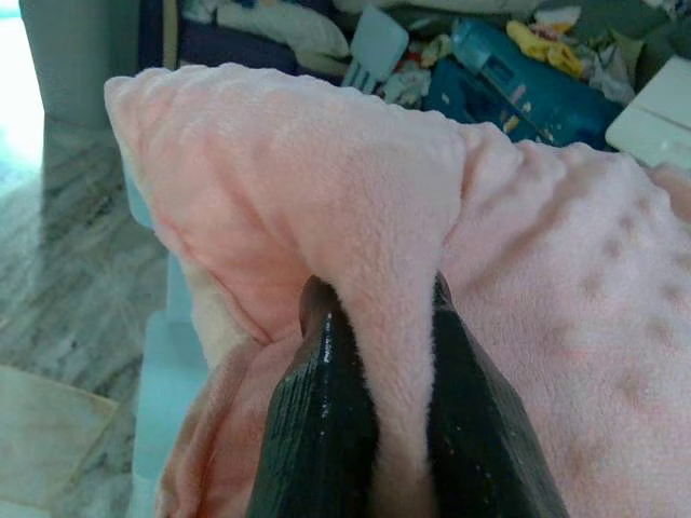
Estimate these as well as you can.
Of the two, the surface at [52, 299] and the surface at [608, 326], the farther is the surface at [52, 299].
The image puts the surface at [123, 366] at a depth of 93.2 cm.
Seen from the camera, the surface at [457, 358] lies at a depth of 6.1 cm.
In the comparison between the surface at [207, 442] and the surface at [398, 441], the closer to the camera is the surface at [398, 441].
The surface at [618, 331] has a depth from the camera of 10.4 cm.
distance from the surface at [207, 442] to the surface at [457, 358] is roughly 5.9 cm
The distance from the surface at [52, 299] to the surface at [608, 326] is 116.3 cm.
The vector from the surface at [123, 366] to the surface at [398, 441] has a length of 102.4 cm.
